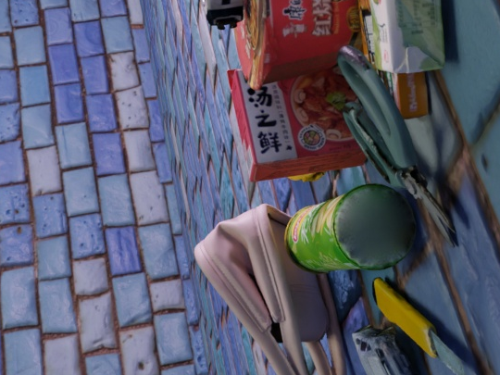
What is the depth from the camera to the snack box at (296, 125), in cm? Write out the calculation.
Edges: (237, 151), (362, 151)
Actual span across the view ~ 12.0 cm
Apparent span = 362 - 237 = 125 px
Focal length ~ 850 px
Depth = focal length * actual span / apparent span = 850 * 12.0 / 125 = 81.6 cm
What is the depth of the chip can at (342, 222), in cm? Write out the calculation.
Edges: (293, 258), (413, 211)
Actual span across the view ~ 11.9 cm
Apparent span = sqrt((413 - 293)**2 + (258 - 211)**2) = 129 px
Depth = focal length * actual span / apparent span = 850 * 11.9 / 129 = 78.4 cm
